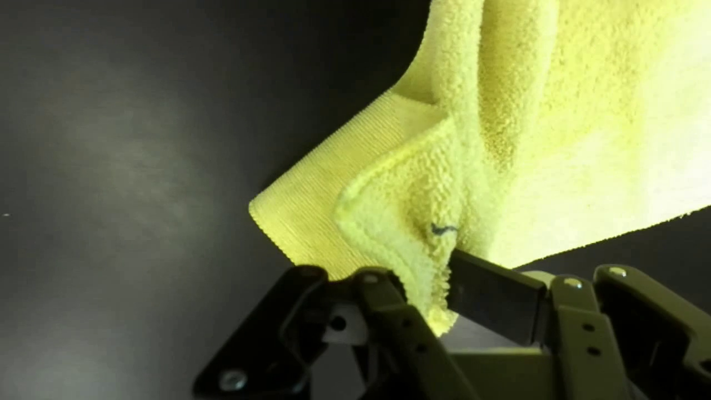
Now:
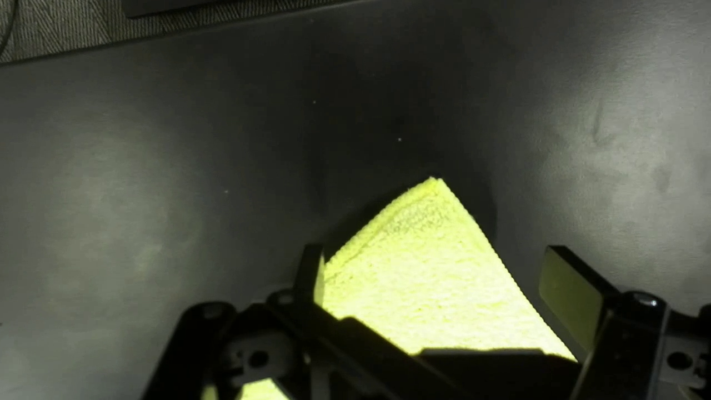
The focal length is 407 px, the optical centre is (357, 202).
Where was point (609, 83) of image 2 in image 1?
out of view
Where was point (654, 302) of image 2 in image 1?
on the gripper
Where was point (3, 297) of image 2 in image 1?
out of view
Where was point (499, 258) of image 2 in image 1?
out of view
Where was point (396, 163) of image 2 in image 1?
out of view
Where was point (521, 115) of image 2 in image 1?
out of view
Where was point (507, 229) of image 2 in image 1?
out of view
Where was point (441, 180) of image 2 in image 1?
out of view
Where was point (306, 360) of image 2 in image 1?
on the gripper
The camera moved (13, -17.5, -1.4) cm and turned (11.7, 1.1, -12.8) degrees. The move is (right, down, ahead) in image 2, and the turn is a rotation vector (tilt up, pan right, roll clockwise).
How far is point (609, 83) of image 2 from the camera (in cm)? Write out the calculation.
Match in image 1: out of view, so can't triangulate
Estimated depth ≈ 16.2 cm
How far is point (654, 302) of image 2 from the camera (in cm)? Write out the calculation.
Match in image 1: it moves with the camera, so can't triangulate
Estimated depth ≈ 11.4 cm
